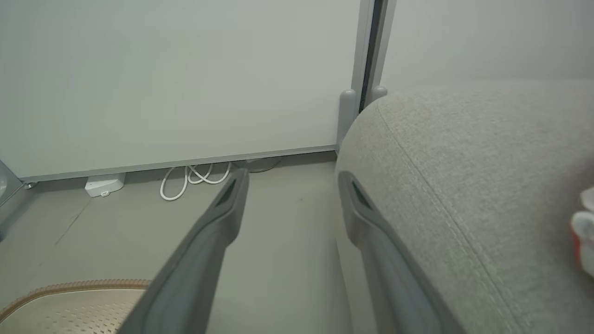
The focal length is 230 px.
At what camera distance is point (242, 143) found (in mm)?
610

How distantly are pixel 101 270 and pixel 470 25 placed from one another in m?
0.97

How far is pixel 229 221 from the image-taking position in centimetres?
8.1

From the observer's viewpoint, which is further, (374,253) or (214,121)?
(214,121)

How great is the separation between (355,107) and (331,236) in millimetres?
328

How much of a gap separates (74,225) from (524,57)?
122.5 centimetres

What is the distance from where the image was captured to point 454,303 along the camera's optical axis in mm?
124

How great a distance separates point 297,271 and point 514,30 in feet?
2.39

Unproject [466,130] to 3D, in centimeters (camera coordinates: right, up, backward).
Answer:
(14.9, 2.9, -19.3)

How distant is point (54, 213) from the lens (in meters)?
0.59

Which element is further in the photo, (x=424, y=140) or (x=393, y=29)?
(x=393, y=29)

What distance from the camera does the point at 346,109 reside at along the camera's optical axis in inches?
22.67

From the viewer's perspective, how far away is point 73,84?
1.516 feet

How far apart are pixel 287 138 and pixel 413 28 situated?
1.247 feet

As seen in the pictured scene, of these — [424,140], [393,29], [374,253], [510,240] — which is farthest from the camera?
[393,29]

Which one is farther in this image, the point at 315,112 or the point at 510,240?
the point at 315,112

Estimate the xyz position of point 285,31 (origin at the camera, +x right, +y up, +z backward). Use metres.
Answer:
(-0.020, 0.267, -0.452)

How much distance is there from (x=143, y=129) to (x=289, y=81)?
375mm

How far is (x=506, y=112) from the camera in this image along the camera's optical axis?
202 mm

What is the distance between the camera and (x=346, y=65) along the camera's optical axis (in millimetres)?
511

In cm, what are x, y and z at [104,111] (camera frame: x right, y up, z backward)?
(-44.1, 12.3, -50.8)

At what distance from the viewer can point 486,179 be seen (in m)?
0.15

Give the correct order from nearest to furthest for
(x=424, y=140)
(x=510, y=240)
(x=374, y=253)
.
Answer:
(x=374, y=253), (x=510, y=240), (x=424, y=140)
